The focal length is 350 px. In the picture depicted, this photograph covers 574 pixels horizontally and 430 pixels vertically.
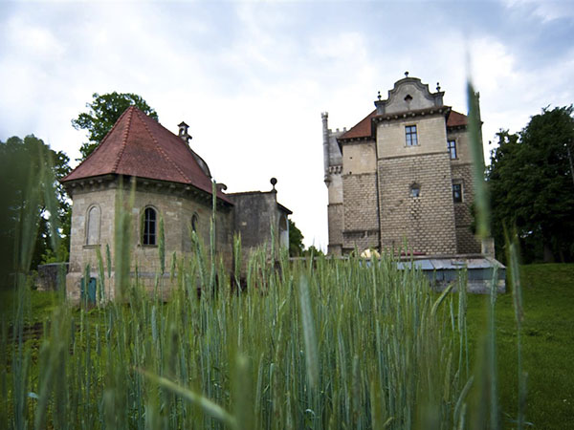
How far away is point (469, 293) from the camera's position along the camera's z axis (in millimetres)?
10039

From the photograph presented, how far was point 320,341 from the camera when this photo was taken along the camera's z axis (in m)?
1.13

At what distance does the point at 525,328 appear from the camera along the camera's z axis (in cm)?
623

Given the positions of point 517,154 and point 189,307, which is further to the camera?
point 517,154

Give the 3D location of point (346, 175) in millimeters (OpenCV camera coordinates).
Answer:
(4088, -2715, 23969)

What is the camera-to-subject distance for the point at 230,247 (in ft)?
57.2

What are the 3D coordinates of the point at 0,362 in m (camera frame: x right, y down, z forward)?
(-0.68, 0.35, 0.83)

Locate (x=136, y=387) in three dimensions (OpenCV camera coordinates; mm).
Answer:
(-532, 610, 1237)

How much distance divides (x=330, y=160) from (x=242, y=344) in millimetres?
32560

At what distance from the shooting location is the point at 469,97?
0.36 meters

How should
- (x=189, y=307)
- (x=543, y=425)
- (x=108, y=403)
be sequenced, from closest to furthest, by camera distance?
(x=108, y=403), (x=189, y=307), (x=543, y=425)

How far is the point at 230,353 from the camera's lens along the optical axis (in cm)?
67

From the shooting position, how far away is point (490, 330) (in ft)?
1.35

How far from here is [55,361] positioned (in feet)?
1.86

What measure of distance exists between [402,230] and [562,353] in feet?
48.8

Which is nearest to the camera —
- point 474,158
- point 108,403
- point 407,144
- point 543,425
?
point 474,158

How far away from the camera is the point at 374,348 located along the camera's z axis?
148 cm

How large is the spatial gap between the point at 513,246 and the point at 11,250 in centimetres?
89

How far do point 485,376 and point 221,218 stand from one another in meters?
16.4

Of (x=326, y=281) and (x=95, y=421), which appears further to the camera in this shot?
(x=326, y=281)

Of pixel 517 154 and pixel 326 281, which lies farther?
pixel 517 154

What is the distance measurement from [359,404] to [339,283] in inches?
38.7

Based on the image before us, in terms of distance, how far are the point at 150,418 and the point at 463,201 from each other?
82.5 ft
